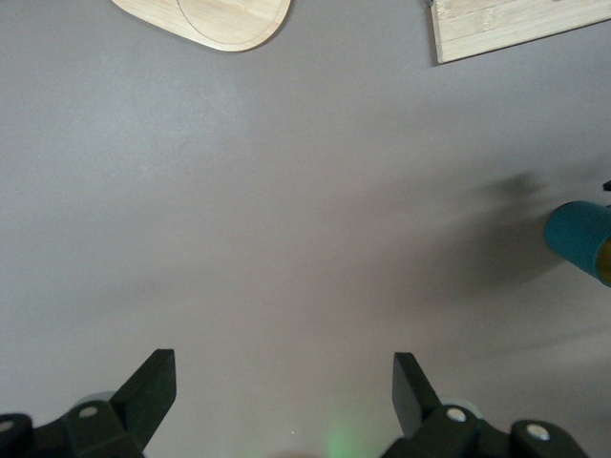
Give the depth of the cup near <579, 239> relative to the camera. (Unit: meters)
0.427 meters.

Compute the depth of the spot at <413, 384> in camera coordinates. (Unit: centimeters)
12.4 centimeters.

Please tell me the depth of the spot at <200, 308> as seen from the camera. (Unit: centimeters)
52.6 centimeters.

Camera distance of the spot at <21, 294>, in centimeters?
51.8 centimeters.

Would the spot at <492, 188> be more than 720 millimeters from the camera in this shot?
No.

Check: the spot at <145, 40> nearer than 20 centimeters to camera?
No.

